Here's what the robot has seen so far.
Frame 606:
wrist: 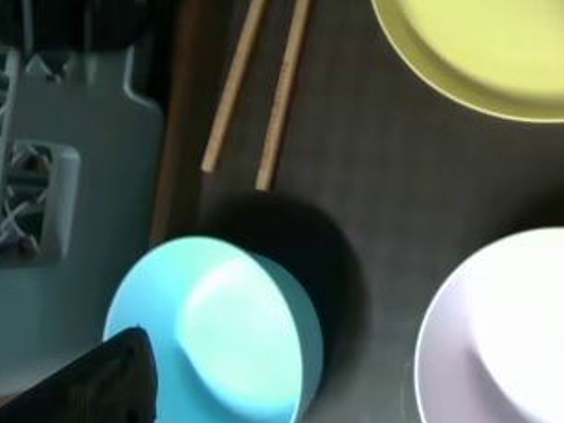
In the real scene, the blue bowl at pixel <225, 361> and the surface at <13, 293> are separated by 113 millimeters, point to point.
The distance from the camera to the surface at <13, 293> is 317 millimeters.
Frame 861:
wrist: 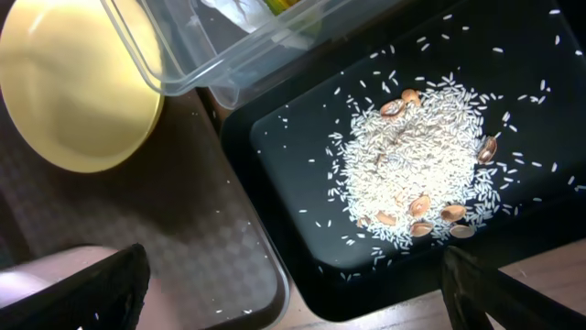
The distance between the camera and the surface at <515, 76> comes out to 216 millimeters.
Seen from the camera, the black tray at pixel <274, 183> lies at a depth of 269 millimeters.
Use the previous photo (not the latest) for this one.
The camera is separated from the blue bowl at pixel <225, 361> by 347 millimeters.
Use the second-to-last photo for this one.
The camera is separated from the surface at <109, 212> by 356 millimeters.
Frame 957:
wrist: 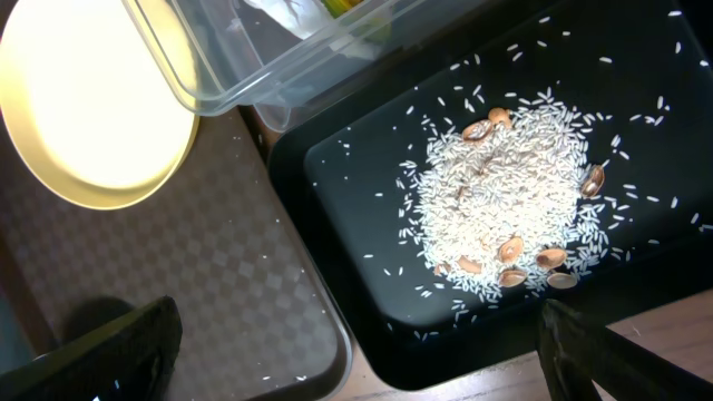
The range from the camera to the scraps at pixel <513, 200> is 238 millimeters.
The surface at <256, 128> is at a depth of 273 millimeters.
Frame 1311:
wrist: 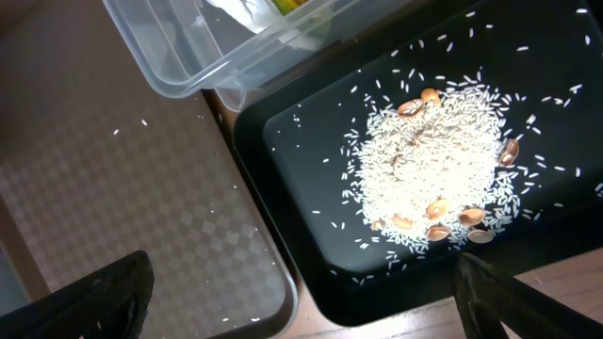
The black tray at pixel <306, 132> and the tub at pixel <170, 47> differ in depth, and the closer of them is the tub.
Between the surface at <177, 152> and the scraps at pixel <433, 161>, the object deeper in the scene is the surface at <177, 152>.
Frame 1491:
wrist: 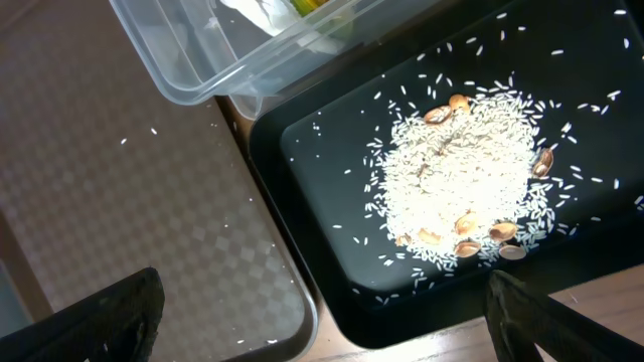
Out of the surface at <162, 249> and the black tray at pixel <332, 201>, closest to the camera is the black tray at pixel <332, 201>.
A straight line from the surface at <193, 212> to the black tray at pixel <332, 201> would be 127 millimeters long.
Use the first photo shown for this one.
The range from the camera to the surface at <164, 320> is 353 millimeters.
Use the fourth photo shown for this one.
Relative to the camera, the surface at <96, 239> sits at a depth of 322 millimeters.
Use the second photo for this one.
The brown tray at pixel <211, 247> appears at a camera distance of 294 millimeters.
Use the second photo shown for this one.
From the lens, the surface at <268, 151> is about 267 millimeters away.
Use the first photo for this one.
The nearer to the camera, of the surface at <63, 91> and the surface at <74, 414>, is the surface at <74, 414>.
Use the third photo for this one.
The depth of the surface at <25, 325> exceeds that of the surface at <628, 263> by 125 millimeters.
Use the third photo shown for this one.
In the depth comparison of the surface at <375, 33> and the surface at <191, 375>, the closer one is the surface at <375, 33>.
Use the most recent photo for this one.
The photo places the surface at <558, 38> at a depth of 213 millimeters.
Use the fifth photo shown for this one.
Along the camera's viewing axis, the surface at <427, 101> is 237 millimeters out.
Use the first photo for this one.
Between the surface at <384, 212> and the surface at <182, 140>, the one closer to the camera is the surface at <384, 212>.
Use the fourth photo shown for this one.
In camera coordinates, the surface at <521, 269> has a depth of 207 millimeters.
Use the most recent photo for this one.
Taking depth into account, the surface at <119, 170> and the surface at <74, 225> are 82 millimeters apart.
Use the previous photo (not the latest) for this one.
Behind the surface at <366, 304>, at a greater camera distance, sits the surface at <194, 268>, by 48 millimeters.
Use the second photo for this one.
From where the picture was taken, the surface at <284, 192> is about 269 millimeters away.
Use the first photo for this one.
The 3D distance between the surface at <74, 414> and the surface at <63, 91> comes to 272 millimeters.
